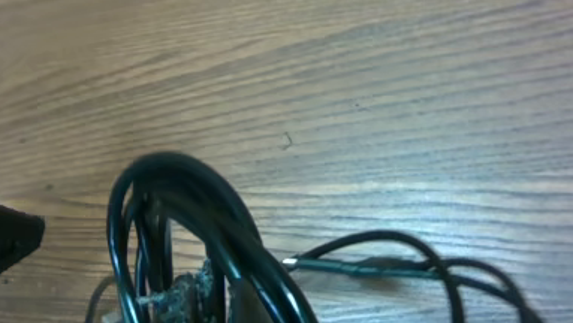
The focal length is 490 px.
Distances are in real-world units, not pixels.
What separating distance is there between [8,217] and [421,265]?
21.6 cm

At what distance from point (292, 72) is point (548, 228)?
182 millimetres

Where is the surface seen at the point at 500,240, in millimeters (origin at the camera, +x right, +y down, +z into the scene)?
(116, 42, 286)

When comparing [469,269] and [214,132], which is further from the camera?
[214,132]

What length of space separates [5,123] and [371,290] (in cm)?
32.7

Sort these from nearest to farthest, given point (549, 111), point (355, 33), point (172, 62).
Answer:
point (549, 111) → point (355, 33) → point (172, 62)

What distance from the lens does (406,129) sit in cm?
31.9

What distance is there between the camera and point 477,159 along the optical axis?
304 mm

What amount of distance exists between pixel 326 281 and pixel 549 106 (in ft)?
0.550

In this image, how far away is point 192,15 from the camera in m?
0.391

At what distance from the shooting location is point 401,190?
30.7 centimetres

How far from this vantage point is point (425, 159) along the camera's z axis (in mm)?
310

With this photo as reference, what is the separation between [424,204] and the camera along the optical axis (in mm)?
301

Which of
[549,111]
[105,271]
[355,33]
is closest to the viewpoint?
[549,111]

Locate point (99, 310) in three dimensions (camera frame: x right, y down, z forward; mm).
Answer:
(-125, 99, 318)

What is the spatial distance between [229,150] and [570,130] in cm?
20.6

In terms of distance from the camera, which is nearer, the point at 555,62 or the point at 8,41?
the point at 555,62

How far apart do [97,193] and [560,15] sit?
336 millimetres

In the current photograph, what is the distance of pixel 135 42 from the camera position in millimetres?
395

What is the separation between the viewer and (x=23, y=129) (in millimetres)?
388

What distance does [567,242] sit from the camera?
27.9cm

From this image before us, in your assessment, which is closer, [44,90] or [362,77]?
[362,77]

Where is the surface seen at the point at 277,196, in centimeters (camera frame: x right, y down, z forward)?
(-0.7, 2.2, 32.1)
